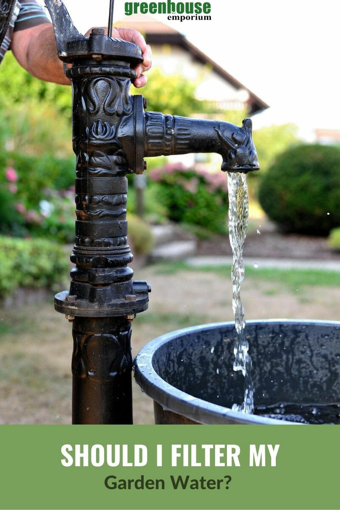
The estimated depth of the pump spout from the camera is 5 feet.
